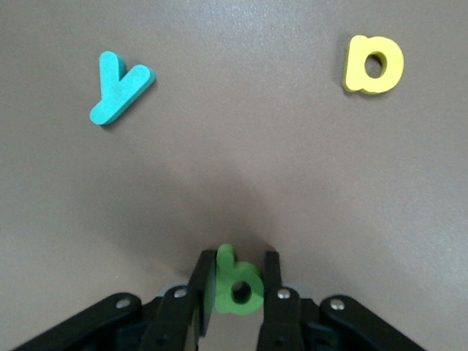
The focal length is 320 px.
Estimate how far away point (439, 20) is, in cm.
14.6
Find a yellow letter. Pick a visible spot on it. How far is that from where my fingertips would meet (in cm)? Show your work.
Where the fingertips would meet: pixel (241, 271), depth ≈ 16.4 cm
Yellow letter: pixel (384, 49), depth ≈ 14.0 cm
Ahead = object depth - fingertip depth = 14.0 - 16.4 = -2.4 cm
Right of the fingertips ≈ 6.5 cm
Down from the fingertips ≈ -10.8 cm
Distance = √(ahead² + right² + down²) = √((-2.4)² + 6.5² + (-10.8)²) = 12.8 cm
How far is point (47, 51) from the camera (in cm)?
14.6
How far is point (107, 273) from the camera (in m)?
0.157
